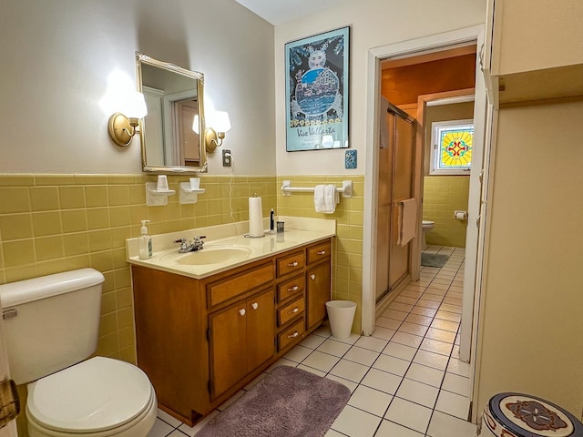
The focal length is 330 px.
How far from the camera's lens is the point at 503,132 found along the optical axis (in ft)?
4.57

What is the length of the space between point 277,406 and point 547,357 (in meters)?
1.30

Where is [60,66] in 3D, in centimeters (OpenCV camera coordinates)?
(-106, -70, 153)

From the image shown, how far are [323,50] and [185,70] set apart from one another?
1088mm

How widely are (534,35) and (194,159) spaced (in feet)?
5.88

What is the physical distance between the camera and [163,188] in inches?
75.6

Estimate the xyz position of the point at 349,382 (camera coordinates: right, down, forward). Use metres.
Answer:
(0.35, 1.00, 2.02)

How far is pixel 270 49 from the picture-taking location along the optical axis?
2.75 metres

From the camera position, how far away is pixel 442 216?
18.2ft

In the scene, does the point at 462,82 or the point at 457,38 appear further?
the point at 462,82

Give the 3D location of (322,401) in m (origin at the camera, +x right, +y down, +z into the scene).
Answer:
(0.17, 1.01, 1.85)

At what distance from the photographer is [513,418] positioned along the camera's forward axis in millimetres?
1148

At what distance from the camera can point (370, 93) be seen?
240 centimetres

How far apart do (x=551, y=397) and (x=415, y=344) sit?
1091mm

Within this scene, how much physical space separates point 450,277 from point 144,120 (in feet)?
12.2

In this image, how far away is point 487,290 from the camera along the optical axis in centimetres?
149

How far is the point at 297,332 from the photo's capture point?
2307 millimetres

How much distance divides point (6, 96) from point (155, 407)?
1399mm

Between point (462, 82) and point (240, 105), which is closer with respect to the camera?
point (240, 105)

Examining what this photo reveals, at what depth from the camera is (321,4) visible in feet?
8.01

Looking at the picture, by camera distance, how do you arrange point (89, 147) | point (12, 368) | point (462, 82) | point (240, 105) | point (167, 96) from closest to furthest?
point (12, 368) < point (89, 147) < point (167, 96) < point (240, 105) < point (462, 82)

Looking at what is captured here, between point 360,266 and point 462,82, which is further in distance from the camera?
point 462,82

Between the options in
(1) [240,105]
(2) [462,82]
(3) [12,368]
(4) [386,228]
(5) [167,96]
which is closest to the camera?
(3) [12,368]
